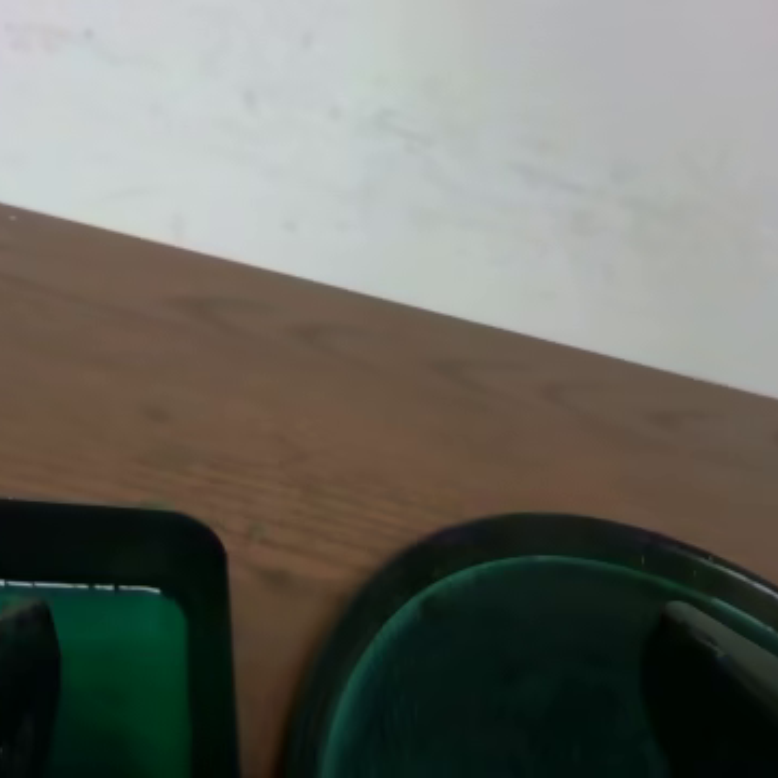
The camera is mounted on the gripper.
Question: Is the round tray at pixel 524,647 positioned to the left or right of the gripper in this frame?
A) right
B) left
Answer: A

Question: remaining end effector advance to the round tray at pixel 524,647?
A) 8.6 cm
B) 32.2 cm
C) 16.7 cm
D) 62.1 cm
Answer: C

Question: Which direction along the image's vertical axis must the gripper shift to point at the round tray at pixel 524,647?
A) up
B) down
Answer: B

